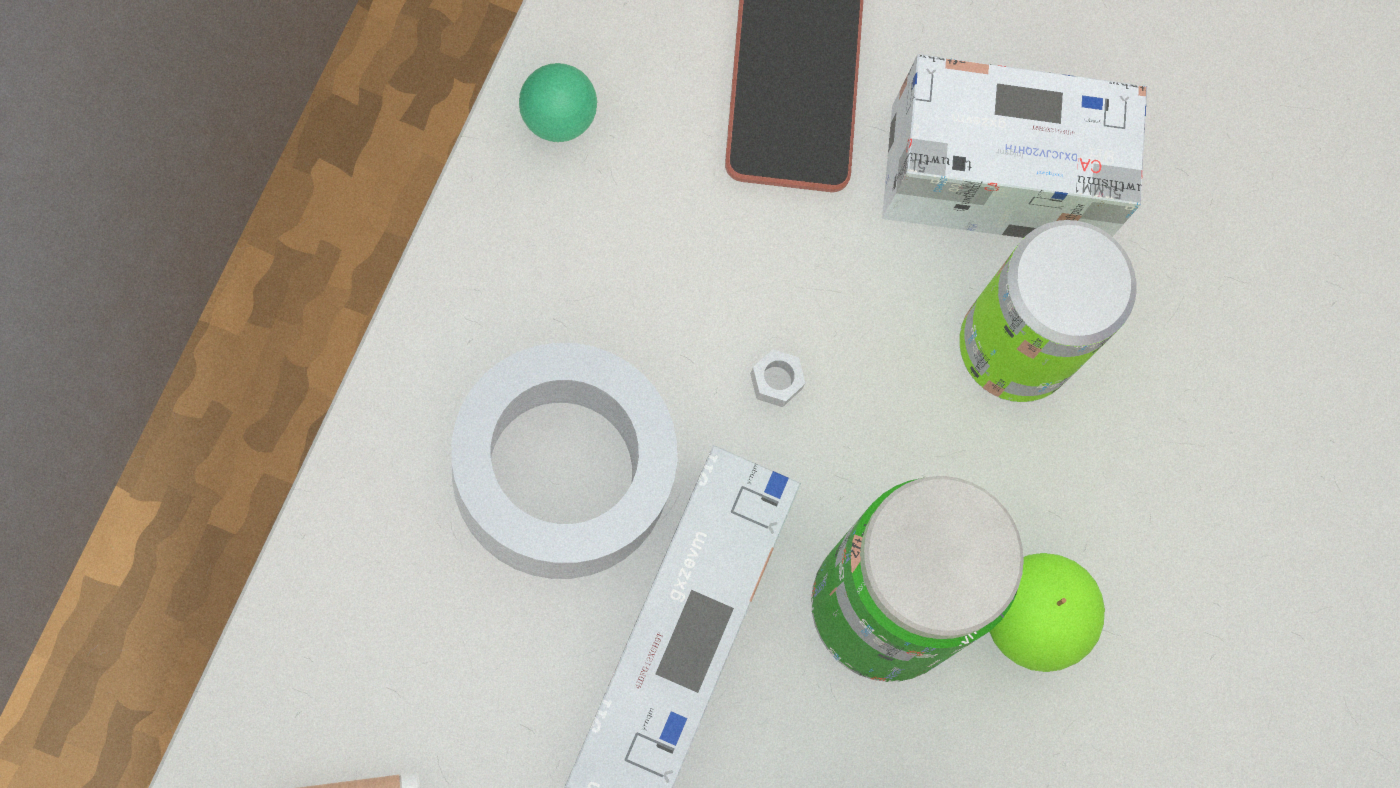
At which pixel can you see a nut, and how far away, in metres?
(785,364), 1.200 metres

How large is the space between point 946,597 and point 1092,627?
0.465 feet

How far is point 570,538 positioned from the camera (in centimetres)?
112.5

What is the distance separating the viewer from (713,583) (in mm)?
1131

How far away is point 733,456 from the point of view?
1149 millimetres

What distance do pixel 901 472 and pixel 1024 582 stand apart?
0.329 feet

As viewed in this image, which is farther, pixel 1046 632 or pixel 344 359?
pixel 344 359

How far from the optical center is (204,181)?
181.5cm

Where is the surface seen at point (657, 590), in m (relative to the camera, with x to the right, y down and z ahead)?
(-0.022, 0.100, 1.127)

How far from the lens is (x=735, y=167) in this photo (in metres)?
1.227

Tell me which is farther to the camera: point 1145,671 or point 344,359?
point 344,359

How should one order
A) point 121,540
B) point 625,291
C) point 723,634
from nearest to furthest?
point 723,634
point 625,291
point 121,540

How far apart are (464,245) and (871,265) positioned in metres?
0.224

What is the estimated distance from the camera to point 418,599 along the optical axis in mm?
1158

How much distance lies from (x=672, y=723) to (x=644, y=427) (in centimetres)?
15.2

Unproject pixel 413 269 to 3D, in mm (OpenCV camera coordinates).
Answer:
(-155, -67, 1202)

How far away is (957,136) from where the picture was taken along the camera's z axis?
1.173 m

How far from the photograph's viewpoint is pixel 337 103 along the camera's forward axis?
205.6 centimetres
